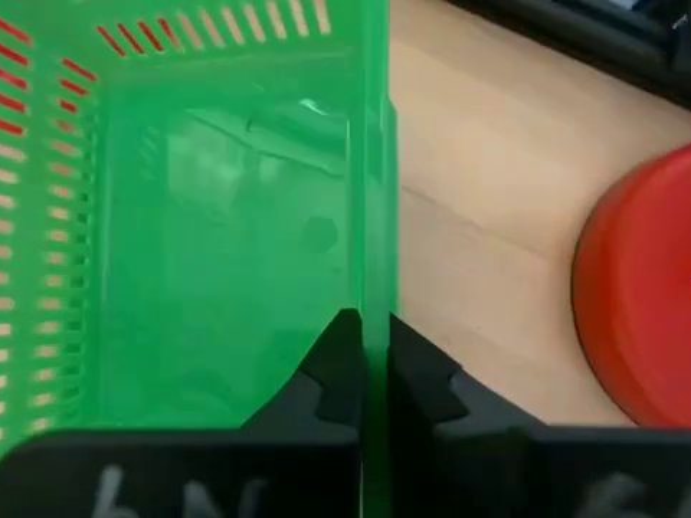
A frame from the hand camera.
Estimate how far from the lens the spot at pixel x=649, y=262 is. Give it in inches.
8 inches
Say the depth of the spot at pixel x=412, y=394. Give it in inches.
3 inches
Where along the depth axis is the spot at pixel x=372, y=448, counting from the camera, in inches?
3 inches
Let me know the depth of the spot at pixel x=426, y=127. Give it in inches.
9 inches
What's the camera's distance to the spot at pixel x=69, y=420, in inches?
6 inches
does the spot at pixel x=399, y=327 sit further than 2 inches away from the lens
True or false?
true
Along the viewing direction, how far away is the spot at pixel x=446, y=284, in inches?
9 inches
